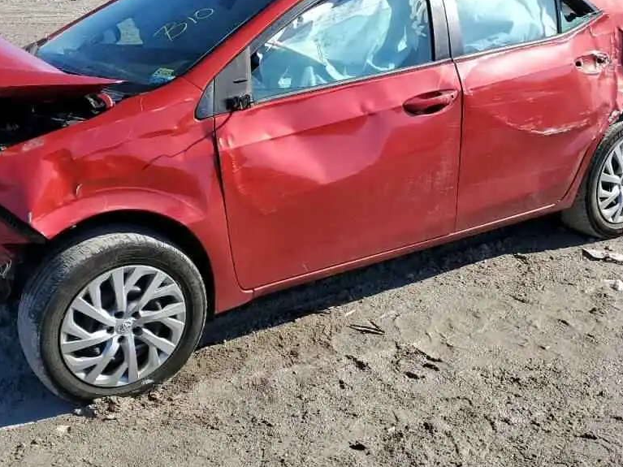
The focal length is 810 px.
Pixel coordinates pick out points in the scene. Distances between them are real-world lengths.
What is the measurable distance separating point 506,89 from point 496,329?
3.89ft

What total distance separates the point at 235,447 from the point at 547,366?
147 cm

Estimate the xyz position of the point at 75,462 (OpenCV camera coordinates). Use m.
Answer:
(-0.88, 0.85, 3.01)

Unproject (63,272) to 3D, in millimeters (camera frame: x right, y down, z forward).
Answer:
(-939, 148, 3024)

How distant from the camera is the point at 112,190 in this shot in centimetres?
310

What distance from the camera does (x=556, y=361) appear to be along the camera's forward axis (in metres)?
3.75

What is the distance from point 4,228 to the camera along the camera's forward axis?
2998 mm

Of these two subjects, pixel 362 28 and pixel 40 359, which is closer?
pixel 40 359

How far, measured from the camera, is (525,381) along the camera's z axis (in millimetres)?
3583

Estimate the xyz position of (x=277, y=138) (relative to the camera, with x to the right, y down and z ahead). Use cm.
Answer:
(-15, -40, 342)

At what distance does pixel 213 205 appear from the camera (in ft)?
10.9

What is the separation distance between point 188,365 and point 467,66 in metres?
1.96

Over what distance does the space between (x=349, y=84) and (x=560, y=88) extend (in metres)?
1.35

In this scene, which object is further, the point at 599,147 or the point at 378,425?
the point at 599,147

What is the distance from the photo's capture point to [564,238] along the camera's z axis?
5087 millimetres

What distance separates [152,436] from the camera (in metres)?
3.17

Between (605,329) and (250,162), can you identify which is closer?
(250,162)

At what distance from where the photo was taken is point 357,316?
13.5ft

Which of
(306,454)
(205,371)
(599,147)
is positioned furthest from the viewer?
(599,147)

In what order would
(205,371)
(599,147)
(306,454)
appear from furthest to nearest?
(599,147) > (205,371) > (306,454)

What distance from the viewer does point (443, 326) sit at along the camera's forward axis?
13.2ft

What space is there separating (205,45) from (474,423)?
193 cm

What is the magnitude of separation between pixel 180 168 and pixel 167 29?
92 cm
